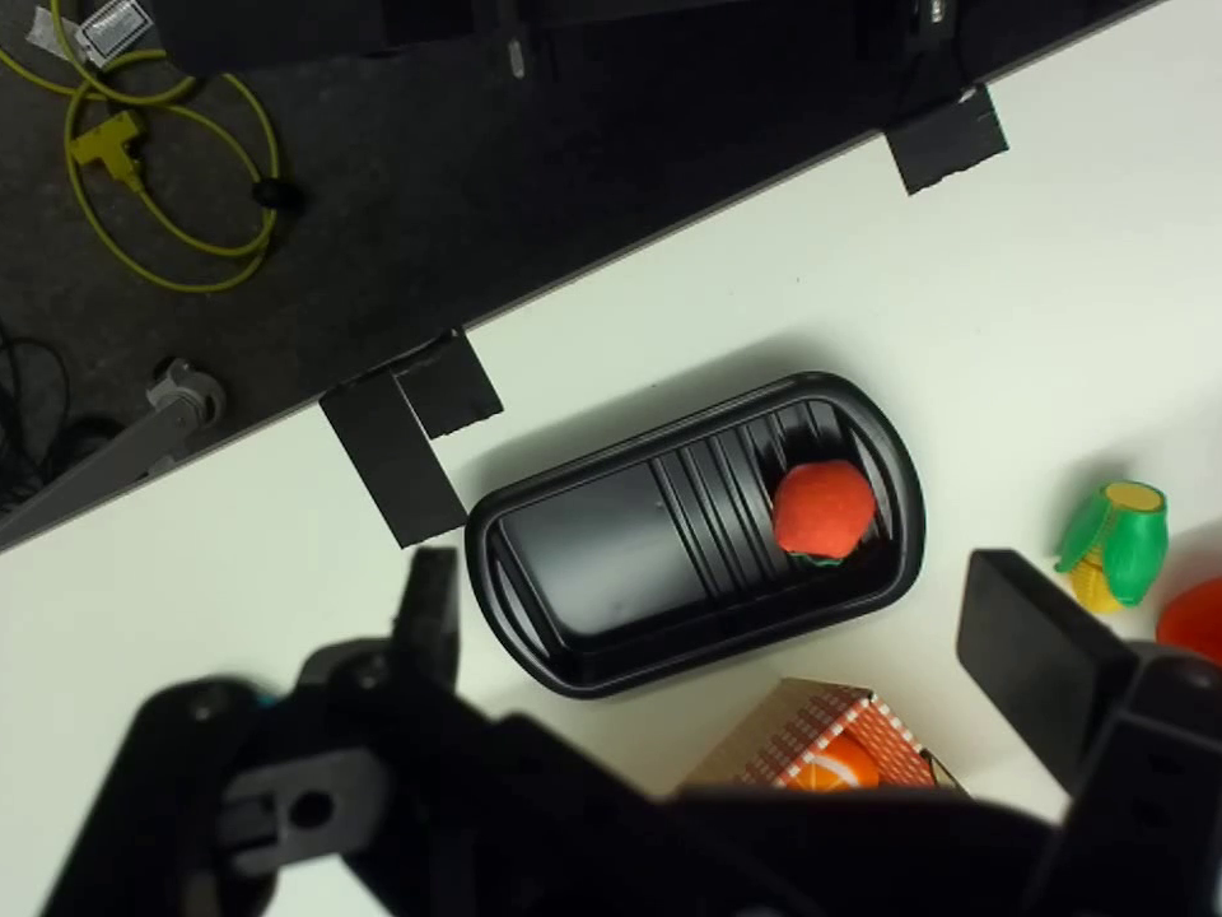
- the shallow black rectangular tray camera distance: 22.9 inches
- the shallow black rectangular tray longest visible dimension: 10.3 inches
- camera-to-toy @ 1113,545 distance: 19.0 inches
